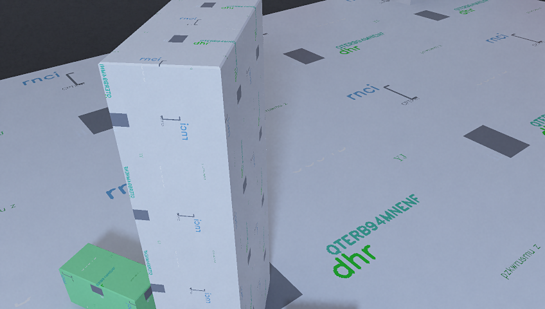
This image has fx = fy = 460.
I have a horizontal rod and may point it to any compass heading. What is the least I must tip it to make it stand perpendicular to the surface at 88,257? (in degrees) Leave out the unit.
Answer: 90
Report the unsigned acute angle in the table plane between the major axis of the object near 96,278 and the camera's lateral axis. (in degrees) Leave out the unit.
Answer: 26
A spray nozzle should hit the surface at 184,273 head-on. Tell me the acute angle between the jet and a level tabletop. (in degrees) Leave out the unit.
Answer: 0
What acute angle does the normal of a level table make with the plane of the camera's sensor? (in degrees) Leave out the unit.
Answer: 33
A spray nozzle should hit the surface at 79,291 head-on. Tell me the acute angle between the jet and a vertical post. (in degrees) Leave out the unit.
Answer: 90
